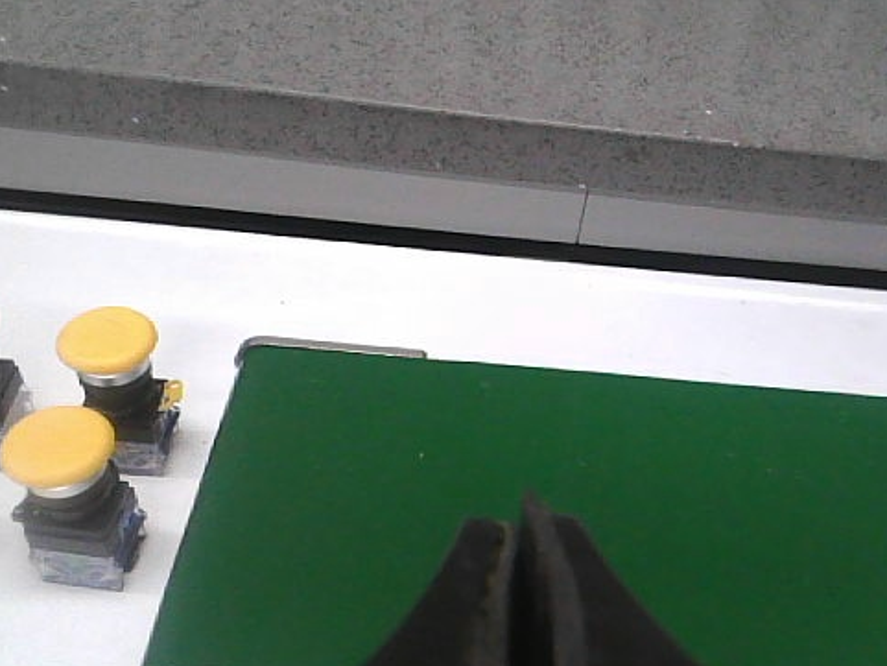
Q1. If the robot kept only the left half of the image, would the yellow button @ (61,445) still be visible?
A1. Yes.

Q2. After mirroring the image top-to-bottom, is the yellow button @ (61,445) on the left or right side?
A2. Left.

